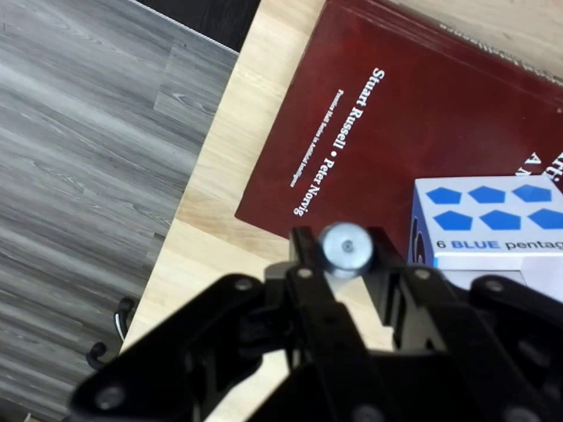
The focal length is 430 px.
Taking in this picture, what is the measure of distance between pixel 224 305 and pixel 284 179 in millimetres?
244

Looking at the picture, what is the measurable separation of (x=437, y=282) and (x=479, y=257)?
151 millimetres

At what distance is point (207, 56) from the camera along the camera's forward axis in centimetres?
121.9

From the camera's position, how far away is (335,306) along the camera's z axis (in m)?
0.10

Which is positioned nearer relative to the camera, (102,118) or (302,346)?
(302,346)

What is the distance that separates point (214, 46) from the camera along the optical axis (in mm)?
1203

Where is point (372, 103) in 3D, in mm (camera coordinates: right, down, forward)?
(64, -76, 306)

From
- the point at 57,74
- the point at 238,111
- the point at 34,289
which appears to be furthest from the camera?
the point at 34,289

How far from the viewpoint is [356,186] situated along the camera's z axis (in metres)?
0.34

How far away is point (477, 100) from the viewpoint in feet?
0.97

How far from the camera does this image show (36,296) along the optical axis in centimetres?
184.6

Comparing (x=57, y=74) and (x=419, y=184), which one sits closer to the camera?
(x=419, y=184)

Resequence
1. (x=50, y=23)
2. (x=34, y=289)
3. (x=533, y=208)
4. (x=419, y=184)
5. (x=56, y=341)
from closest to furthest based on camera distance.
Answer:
(x=533, y=208) → (x=419, y=184) → (x=50, y=23) → (x=34, y=289) → (x=56, y=341)

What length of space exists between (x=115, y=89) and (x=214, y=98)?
0.31 m

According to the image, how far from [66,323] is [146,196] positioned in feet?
2.85

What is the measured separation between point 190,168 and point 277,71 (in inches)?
44.02

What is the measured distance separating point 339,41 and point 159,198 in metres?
1.30

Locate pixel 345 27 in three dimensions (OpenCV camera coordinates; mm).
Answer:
(41, -119, 281)

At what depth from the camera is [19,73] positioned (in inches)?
51.60

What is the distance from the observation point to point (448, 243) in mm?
261

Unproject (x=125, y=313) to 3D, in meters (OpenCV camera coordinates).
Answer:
(-0.667, 0.441, 1.811)

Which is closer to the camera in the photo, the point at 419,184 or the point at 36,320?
the point at 419,184

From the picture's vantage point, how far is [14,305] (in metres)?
1.89
